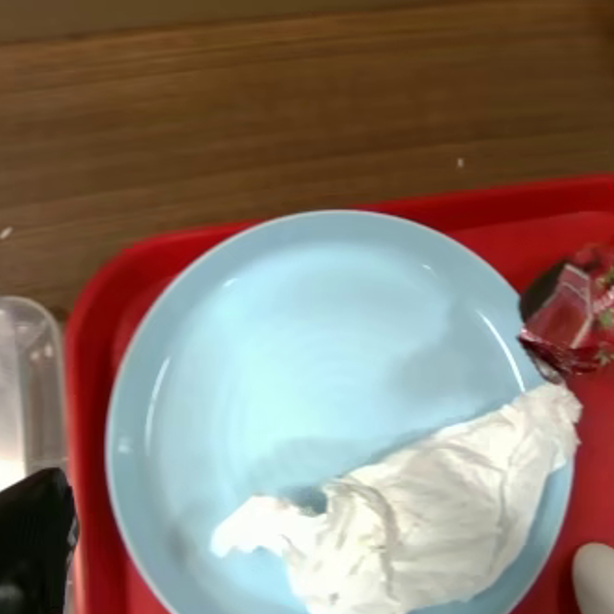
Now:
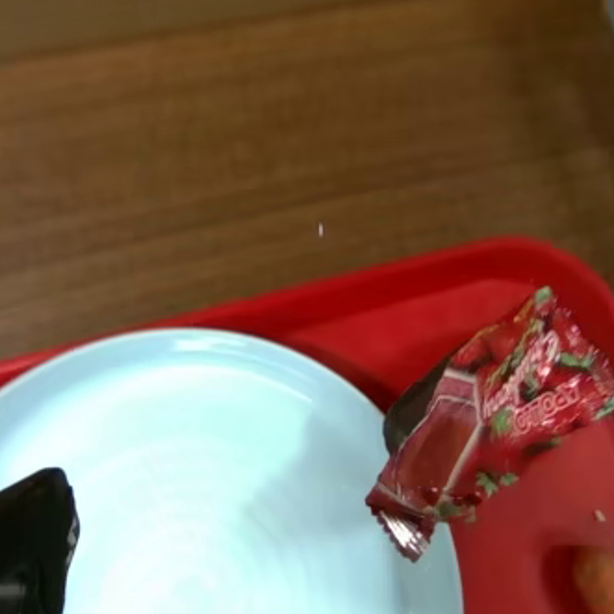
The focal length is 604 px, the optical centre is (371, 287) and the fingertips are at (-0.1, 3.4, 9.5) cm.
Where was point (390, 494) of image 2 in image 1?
[531, 339]
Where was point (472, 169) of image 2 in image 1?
[583, 128]
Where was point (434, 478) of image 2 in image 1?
[561, 341]
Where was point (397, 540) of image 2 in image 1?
[541, 371]
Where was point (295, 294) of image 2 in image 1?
[442, 198]
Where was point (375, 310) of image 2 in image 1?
[503, 225]
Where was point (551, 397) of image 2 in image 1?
out of view
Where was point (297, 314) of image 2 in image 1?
[445, 217]
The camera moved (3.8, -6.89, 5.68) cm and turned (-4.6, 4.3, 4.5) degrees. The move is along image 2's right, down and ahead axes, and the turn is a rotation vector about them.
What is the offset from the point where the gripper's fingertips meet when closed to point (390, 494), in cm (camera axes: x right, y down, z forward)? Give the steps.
In image 1: (531, 339)
Lens distortion: small
With the camera's turn undone = (531, 339) rotated by (4.6, -4.3, -4.5) degrees = (485, 279)
Disparity in y = 279 - 494 = -215 px
Pixels from centre = 279 - 287 = -8 px
Depth = (focal length * move down - pixels from centre * move ahead) / disparity = (604 * (-6.89) - (-8) * 5.68) / (-215) = (-4161.56 - (-45.44)) / (-215) = -4116.12 / (-215) = 19.1 cm
Right of the camera = (x - centre x) * depth / focal length = (390 - 371) * 19.1 / 604 = 0.6 cm
Down from the camera = (y - centre y) * depth / focal length = (494 - 287) * 19.1 / 604 = 6.5 cm
From the fingertips = (right, down, depth) - fingertips = (0.6, 6.5, 19.1) - (-0.1, 3.4, 9.5) = (0.7, 3.1, 9.6) cm
Would closing now pinch that exact spot? no
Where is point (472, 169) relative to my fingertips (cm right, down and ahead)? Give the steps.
In image 1: (583, 128)
Lens distortion: small
With the camera's turn undone = (583, 128) rotated by (4.6, -4.3, -4.5) degrees = (523, 65)
Disparity in y = 65 - 169 = -104 px
Pixels from centre = 65 - 287 = -222 px
Depth = (focal length * move down - pixels from centre * move ahead) / disparity = (604 * (-6.89) - (-222) * 5.68) / (-104) = (-4161.56 - (-1260.96)) / (-104) = -2900.6 / (-104) = 27.9 cm
Right of the camera = (x - centre x) * depth / focal length = (472 - 371) * 27.9 / 604 = 4.7 cm
Down from the camera = (y - centre y) * depth / focal length = (169 - 287) * 27.9 / 604 = -5.5 cm
From the fingertips = (right, down, depth) - fingertips = (4.7, -5.5, 27.9) - (-0.1, 3.4, 9.5) = (4.8, -8.9, 18.4) cm
Would closing now pinch that exact spot? no
